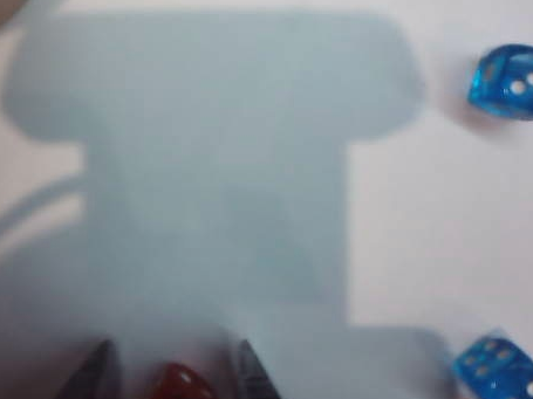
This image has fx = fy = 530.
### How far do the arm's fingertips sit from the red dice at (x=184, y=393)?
roughly 0.013 metres

